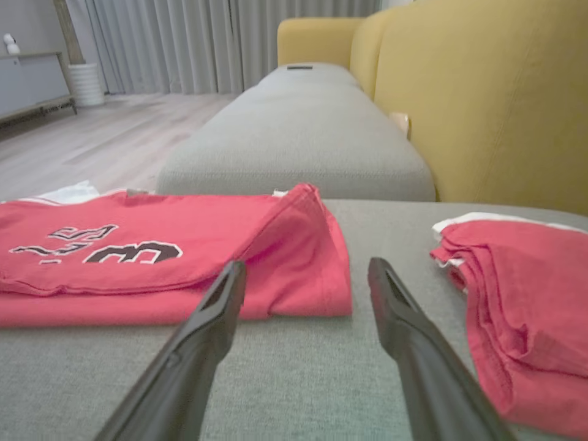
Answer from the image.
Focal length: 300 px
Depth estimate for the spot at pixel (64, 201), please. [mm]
389 mm.

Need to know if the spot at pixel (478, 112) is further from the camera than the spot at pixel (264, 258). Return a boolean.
True

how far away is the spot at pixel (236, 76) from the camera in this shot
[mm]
3495 mm.

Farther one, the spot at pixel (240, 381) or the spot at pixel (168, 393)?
The spot at pixel (240, 381).

